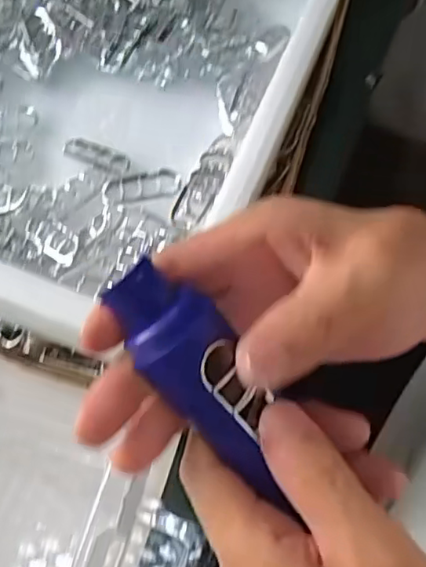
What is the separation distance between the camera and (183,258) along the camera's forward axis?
0.765 feet

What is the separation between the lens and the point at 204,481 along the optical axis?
9.05 inches

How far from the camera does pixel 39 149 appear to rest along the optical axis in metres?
0.403

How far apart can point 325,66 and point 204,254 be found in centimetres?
27.5

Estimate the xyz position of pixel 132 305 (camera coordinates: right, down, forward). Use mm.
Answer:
(-30, 8, 212)

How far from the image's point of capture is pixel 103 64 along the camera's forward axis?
1.406ft

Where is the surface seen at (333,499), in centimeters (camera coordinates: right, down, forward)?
(4.0, 7.4, 20.7)

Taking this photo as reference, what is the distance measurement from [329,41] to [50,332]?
0.299 metres

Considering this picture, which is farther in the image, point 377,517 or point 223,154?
point 223,154

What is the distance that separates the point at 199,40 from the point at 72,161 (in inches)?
5.45

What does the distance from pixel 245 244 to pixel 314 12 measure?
30.1cm

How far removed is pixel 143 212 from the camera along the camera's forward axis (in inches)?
15.02

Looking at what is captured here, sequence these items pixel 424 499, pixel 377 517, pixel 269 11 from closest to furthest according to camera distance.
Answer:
1. pixel 377 517
2. pixel 424 499
3. pixel 269 11

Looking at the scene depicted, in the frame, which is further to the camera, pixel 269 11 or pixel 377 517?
pixel 269 11

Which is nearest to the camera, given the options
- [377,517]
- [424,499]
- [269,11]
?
[377,517]

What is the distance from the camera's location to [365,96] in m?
0.905

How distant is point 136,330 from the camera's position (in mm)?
215

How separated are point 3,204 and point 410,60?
2.515 ft

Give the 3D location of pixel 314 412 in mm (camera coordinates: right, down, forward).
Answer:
(42, 55, 257)

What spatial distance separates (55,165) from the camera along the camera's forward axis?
15.58 inches

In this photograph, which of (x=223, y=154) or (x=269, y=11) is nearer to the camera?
(x=223, y=154)

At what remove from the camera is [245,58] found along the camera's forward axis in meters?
0.431

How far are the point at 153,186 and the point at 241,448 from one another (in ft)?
0.698
